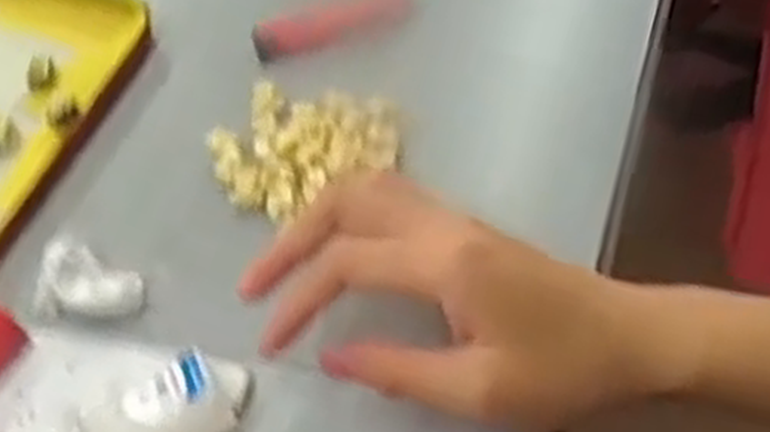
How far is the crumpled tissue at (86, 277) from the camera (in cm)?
47.7
